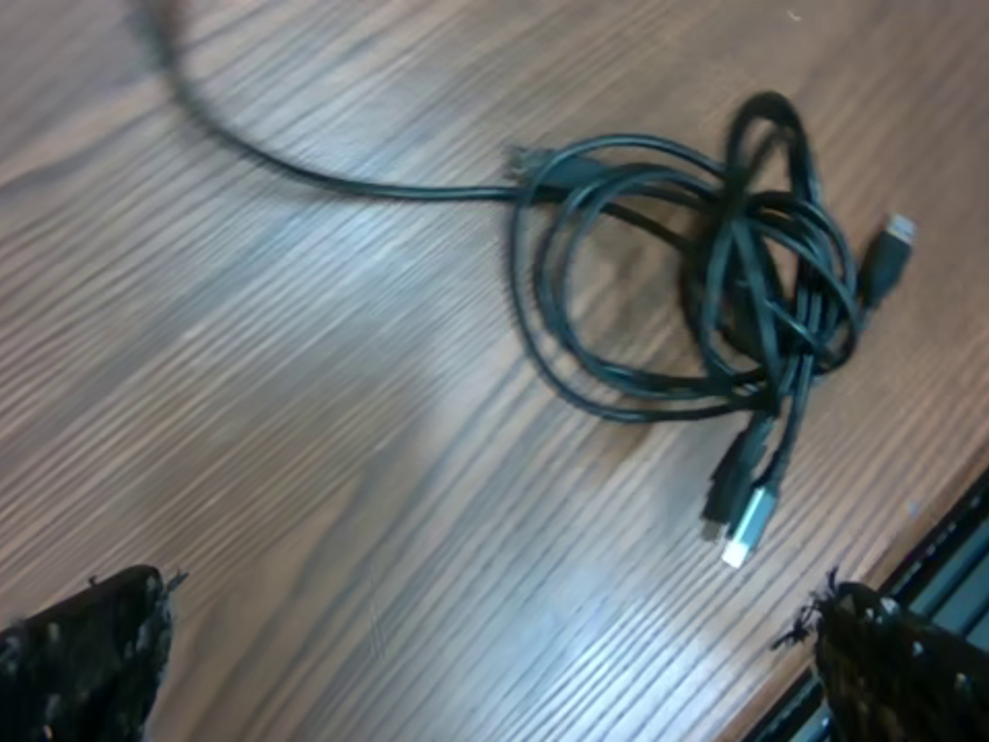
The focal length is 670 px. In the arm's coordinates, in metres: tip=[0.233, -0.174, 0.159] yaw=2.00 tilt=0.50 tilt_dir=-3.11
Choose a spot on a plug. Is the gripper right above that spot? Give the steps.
Plug: at (893, 246)
Going straight down, the gripper lands at: (406, 459)
Offset right in the picture ≈ 0.214 m
Offset up in the picture ≈ 0.095 m
Picture right, in the arm's axes = (cos(yaw), sin(yaw)) = (cos(2.00), sin(2.00)) = (-0.416, 0.909)
Picture up, in the arm's axes = (-sin(yaw), cos(yaw)) = (-0.909, -0.416)
Move = offset right × picture right + offset up × picture up = 0.214 × (-0.416, 0.909) + 0.095 × (-0.909, -0.416) = (-0.175, 0.155) m
New position = tip + move = (0.233, -0.174) + (-0.175, 0.155) = (0.058, -0.019) m
Distance to move = √((-0.175)² + 0.155²) = 0.234 m
Lined up (within 0.02 m)? 0.234 ≥ 0.02, so no
